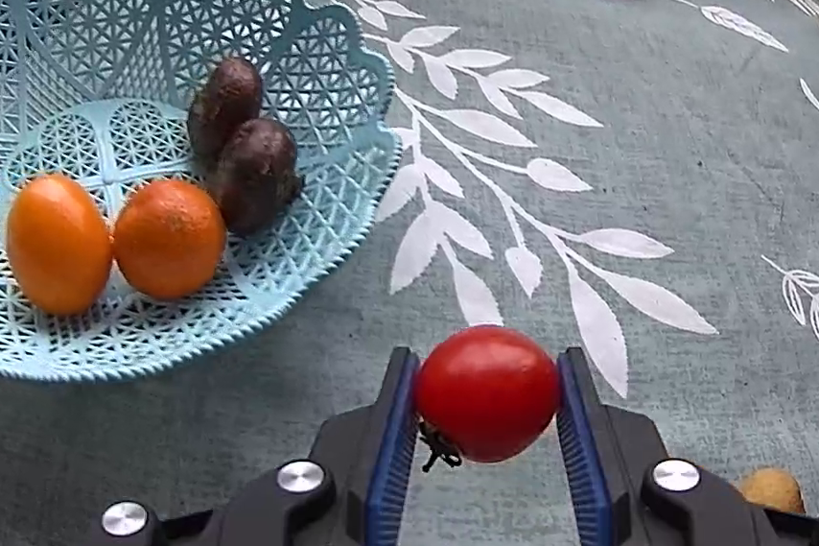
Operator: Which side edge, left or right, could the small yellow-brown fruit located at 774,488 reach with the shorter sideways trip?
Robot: right
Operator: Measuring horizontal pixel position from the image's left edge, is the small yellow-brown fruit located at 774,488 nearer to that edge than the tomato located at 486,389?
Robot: no
